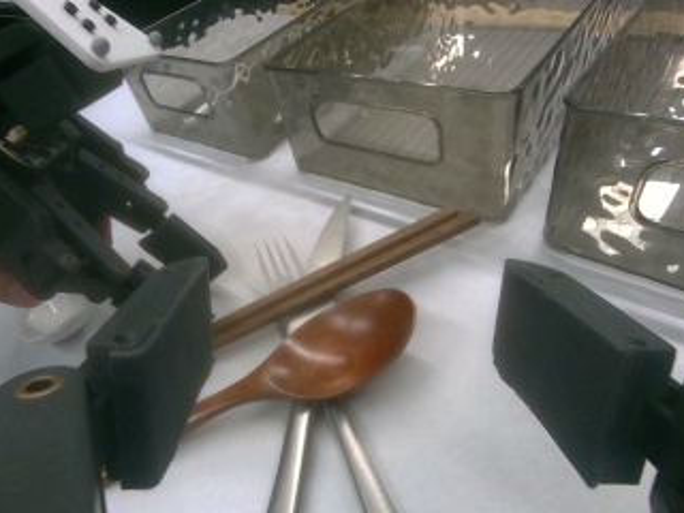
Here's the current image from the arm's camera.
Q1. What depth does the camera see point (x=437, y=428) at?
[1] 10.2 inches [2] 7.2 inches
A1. [2]

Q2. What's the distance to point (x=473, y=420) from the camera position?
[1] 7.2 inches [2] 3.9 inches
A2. [1]

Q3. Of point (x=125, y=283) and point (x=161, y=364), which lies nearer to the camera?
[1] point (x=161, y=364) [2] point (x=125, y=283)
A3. [1]

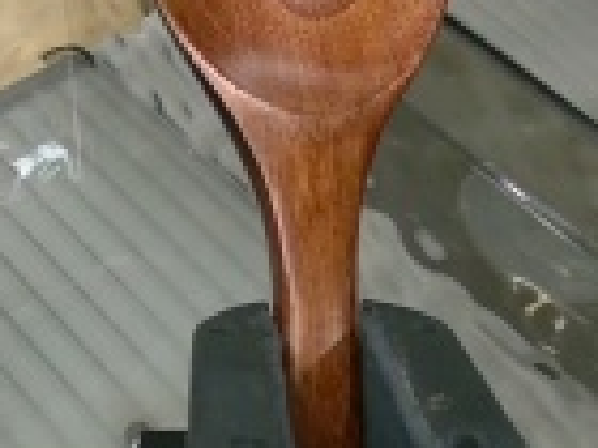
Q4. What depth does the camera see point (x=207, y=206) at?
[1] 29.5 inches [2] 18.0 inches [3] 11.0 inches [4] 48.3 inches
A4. [3]

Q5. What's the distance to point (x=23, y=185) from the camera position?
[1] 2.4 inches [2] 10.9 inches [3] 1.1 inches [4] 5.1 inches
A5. [2]

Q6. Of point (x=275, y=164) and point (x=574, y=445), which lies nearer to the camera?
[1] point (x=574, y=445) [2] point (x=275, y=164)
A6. [2]

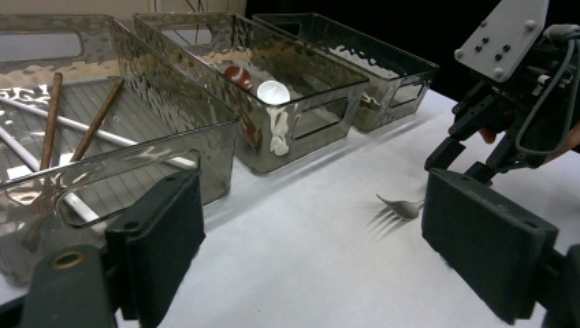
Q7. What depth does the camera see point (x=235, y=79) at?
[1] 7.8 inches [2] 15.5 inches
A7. [2]

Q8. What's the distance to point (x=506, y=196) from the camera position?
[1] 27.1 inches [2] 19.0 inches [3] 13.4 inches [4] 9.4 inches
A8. [3]

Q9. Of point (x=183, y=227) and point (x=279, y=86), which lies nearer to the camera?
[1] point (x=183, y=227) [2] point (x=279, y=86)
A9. [1]

